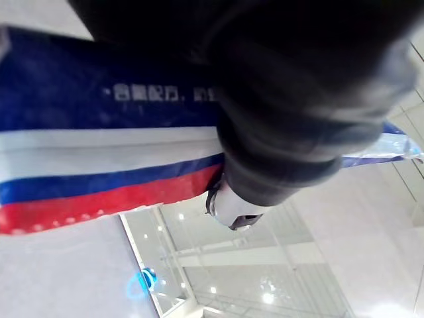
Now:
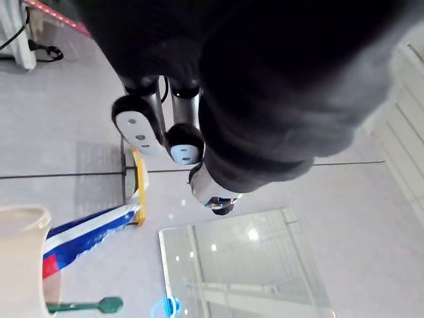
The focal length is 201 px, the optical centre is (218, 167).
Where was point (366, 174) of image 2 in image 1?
hidden
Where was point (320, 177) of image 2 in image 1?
hidden
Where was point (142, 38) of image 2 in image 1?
on the gripper
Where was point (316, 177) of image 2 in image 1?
hidden
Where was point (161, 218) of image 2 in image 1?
hidden
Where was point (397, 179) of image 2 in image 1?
hidden
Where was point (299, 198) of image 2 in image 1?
hidden
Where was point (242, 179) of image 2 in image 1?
on the gripper
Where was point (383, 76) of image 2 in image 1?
on the gripper
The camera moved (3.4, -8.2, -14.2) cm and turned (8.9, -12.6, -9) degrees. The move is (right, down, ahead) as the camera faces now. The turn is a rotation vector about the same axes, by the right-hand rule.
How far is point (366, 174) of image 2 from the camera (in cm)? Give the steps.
Same point in image 1: hidden, so can't triangulate
Depth ≈ 116.4 cm
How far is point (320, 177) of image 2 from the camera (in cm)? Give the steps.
Same point in image 1: hidden, so can't triangulate
Depth ≈ 101.0 cm
